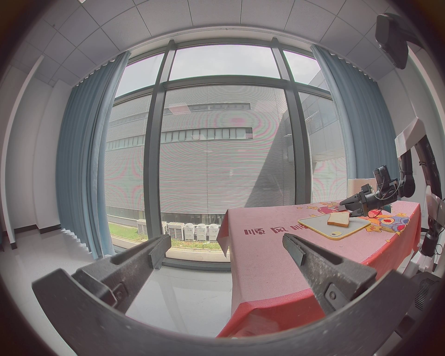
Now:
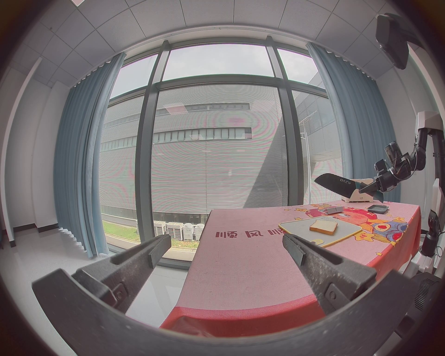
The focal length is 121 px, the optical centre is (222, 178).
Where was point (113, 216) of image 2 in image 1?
[114, 216]
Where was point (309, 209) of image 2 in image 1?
[320, 207]
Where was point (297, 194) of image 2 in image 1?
[305, 193]
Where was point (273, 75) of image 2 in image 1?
[279, 77]
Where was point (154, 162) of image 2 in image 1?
[161, 162]
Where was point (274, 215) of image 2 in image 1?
[289, 212]
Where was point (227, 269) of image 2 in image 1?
[271, 264]
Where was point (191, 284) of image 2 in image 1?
[244, 283]
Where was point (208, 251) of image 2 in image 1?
[243, 249]
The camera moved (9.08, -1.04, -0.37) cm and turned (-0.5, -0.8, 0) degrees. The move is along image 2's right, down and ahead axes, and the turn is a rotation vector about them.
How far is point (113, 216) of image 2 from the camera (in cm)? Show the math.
In image 1: (114, 216)
Lens distortion: too large to triangulate
Depth ≈ 103.2 cm
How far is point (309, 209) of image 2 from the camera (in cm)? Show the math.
In image 1: (320, 207)
Lens distortion: too large to triangulate
Depth ≈ 56.9 cm
